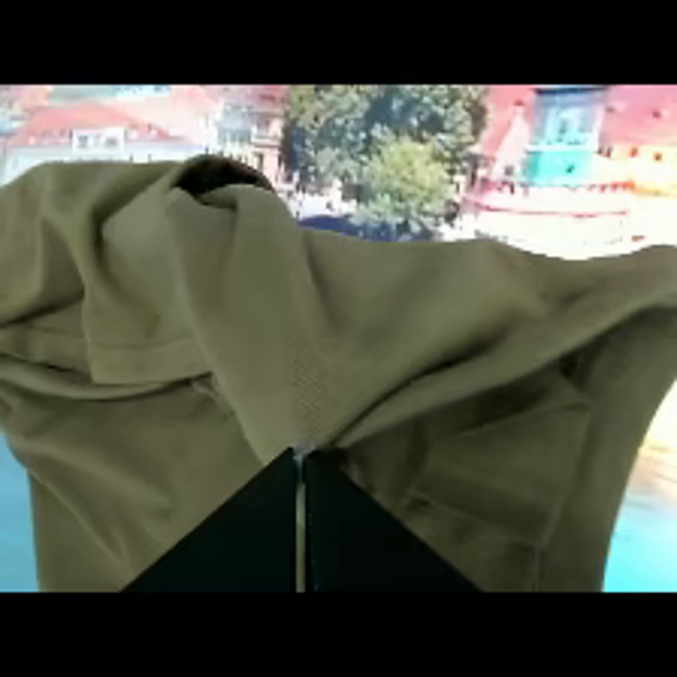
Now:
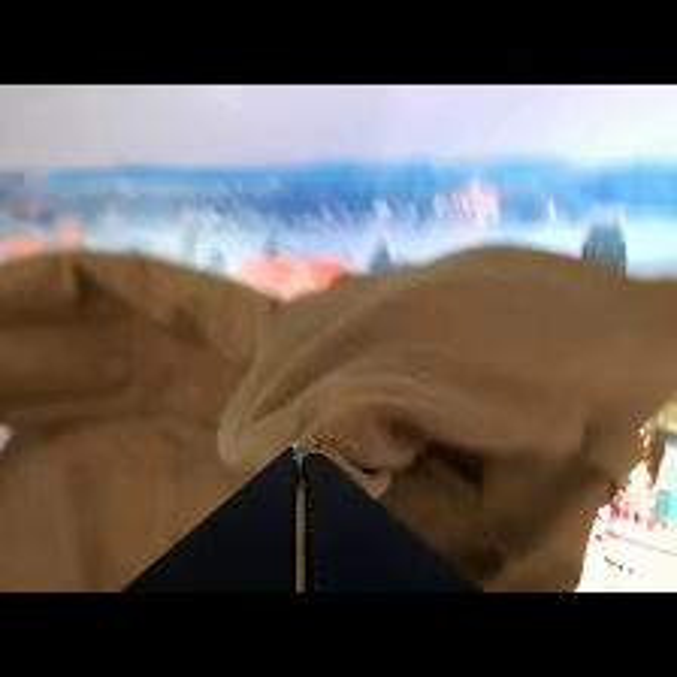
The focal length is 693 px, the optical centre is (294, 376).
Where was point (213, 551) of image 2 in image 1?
on the gripper
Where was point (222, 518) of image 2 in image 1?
on the gripper
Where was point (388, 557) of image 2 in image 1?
on the gripper
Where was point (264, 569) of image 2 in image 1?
on the gripper
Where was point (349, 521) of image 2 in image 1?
on the gripper
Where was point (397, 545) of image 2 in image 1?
on the gripper
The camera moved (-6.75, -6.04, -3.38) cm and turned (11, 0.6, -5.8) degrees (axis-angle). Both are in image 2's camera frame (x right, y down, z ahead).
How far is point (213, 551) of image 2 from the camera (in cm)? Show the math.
Match in image 1: it moves with the camera, so can't triangulate
Depth ≈ 13.2 cm
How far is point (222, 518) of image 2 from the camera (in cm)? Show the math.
Match in image 1: it moves with the camera, so can't triangulate
Depth ≈ 14.6 cm
